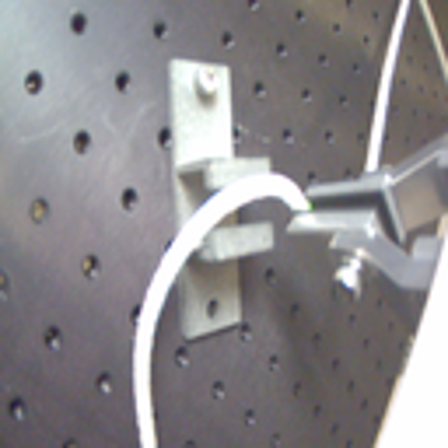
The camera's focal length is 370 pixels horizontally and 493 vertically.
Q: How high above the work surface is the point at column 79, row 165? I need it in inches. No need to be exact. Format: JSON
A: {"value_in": 0}
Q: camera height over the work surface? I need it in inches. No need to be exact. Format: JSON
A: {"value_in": 5}
